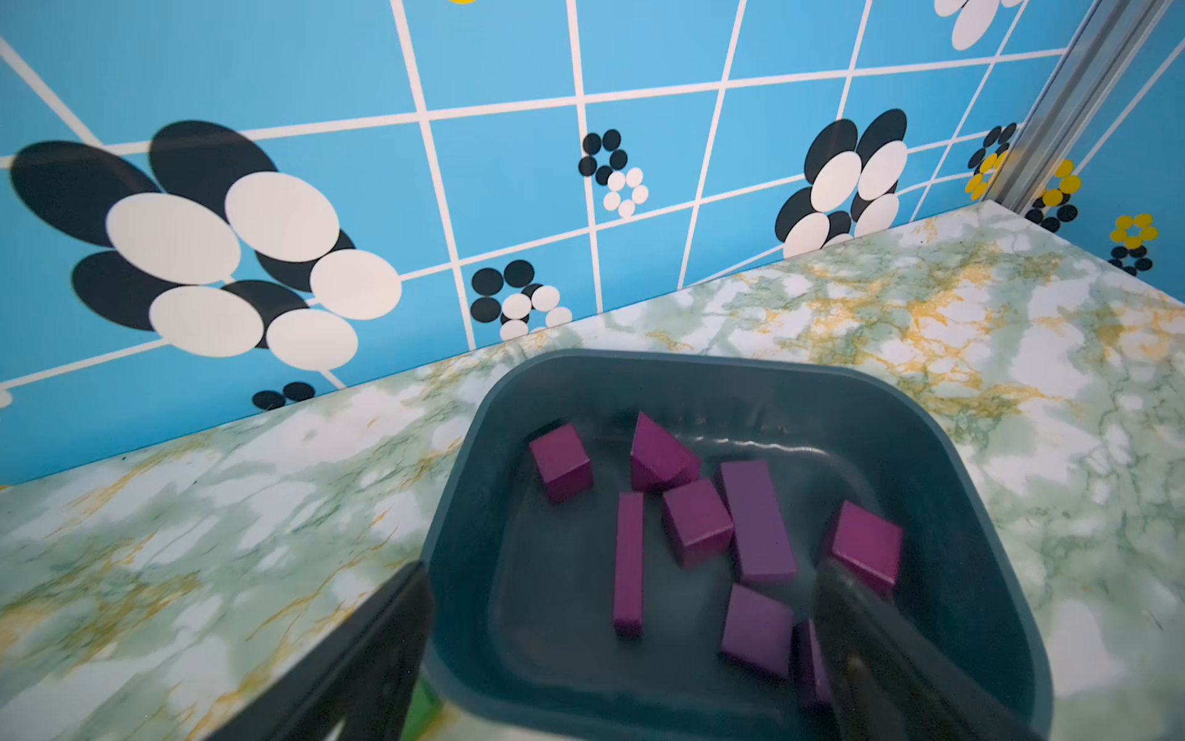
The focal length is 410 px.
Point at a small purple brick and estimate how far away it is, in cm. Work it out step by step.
Location: (561, 459)
Opposite edges: (548, 433), (575, 492)
Apparent size = sqrt((575 - 548)^2 + (492 - 433)^2) = 65 px
Actual size: about 3.8 cm
Depth = focal length * actual size / apparent size = 410 * 3.8 / 65 = 24.0 cm
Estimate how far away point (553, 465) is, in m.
0.243
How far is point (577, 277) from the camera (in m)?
0.360
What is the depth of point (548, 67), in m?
0.255
